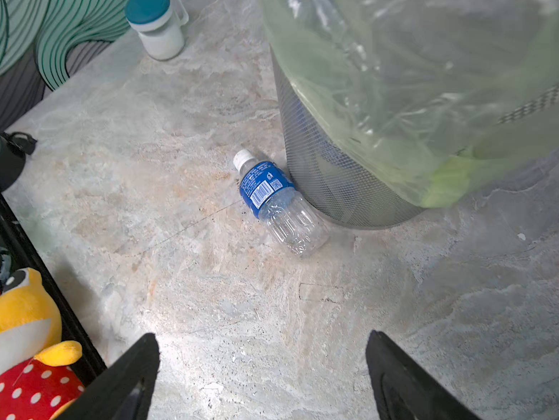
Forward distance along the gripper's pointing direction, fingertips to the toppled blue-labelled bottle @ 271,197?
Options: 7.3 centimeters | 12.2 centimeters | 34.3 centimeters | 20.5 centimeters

20.5 centimeters

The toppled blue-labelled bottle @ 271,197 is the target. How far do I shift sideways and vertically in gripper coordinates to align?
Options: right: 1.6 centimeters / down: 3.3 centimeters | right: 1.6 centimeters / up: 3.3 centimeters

right: 1.6 centimeters / down: 3.3 centimeters

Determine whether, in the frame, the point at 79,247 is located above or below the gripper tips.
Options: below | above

above

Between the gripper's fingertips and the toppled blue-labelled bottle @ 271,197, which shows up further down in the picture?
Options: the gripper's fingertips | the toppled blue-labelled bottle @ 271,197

the gripper's fingertips

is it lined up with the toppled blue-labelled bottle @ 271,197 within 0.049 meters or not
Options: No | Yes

Yes

